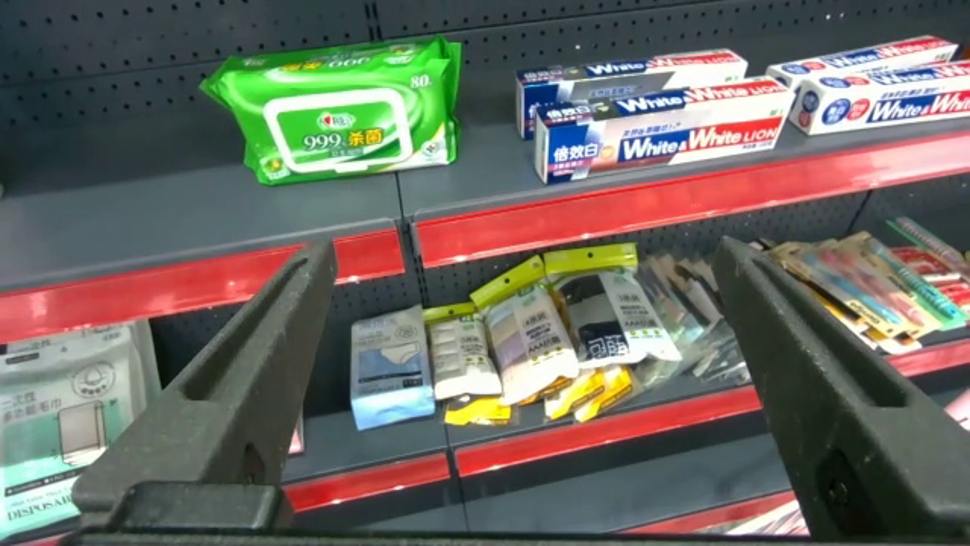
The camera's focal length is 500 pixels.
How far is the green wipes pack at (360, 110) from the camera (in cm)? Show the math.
Real size ≈ 18.5 cm
Edge pixels: (237, 123), (455, 100)
Apparent size = √((455 − 237)² + (123 − 100)²) = 219 px
Distance = focal length × real size ÷ apparent size = 500 × 18.5 ÷ 219 = 42.2 cm
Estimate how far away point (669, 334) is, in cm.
73.2
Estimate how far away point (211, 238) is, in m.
0.419
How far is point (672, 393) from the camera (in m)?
0.718
